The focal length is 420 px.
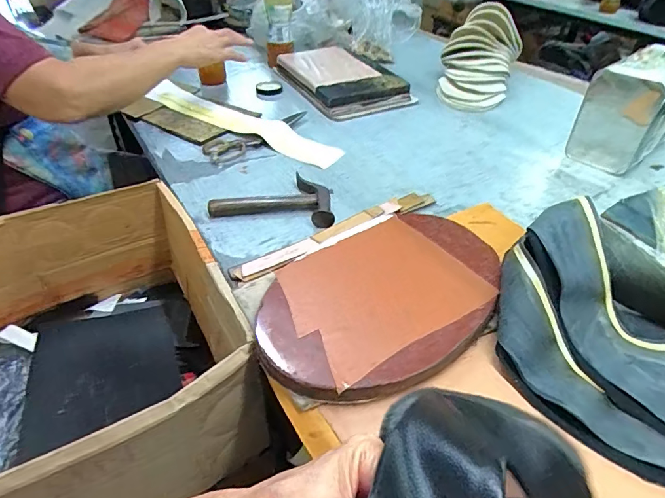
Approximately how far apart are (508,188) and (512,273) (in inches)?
11.24

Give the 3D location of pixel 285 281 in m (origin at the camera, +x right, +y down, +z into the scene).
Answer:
(-0.052, 0.036, 0.472)

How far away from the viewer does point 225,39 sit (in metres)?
0.836

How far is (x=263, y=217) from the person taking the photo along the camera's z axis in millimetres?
600

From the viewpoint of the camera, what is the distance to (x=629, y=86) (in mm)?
665

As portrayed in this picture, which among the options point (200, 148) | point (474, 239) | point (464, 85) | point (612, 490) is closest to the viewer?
point (612, 490)

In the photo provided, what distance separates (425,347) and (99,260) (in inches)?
20.64

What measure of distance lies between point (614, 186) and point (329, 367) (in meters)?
0.608

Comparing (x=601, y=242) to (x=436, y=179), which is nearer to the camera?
(x=601, y=242)

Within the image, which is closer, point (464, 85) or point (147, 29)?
point (464, 85)

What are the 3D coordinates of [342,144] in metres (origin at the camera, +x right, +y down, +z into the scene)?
(0.020, -0.193, 0.778)

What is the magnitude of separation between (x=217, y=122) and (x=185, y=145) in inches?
3.33

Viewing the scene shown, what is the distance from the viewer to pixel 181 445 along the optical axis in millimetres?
430

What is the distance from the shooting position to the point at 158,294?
71.9cm

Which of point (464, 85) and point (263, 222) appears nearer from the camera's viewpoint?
point (263, 222)

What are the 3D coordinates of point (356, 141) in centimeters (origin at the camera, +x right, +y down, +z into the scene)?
(4.5, -20.4, 79.6)

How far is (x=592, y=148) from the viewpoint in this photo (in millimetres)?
761

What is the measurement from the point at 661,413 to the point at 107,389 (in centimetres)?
60.9

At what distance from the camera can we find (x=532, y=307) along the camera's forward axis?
42.2cm

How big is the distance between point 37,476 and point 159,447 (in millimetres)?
98

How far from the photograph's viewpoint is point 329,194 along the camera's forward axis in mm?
642

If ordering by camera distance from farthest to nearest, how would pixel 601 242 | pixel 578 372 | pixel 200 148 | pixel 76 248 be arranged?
1. pixel 200 148
2. pixel 76 248
3. pixel 601 242
4. pixel 578 372

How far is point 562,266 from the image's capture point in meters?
0.454
